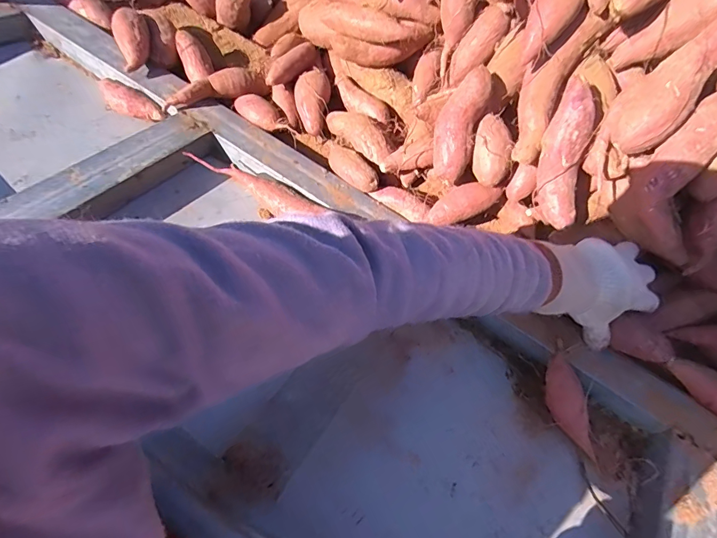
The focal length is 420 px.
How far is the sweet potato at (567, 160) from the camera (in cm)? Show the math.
Endpoints: (581, 76), (548, 223)
Real span: about 17.1 cm
Span in the image = sqrt((581 - 548)^2 + (223 - 76)^2) = 151 px
Distance from the camera = focal length * real span / span in the image = 420 * 17.1 / 151 = 47.6 cm
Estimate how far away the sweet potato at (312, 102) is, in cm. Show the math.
Endpoints: (318, 68), (305, 131)
Real span: about 9.2 cm
Span in the image = sqrt((318 - 305)^2 + (131 - 68)^2) = 64 px
Distance from the camera = focal length * real span / span in the image = 420 * 9.2 / 64 = 60.4 cm
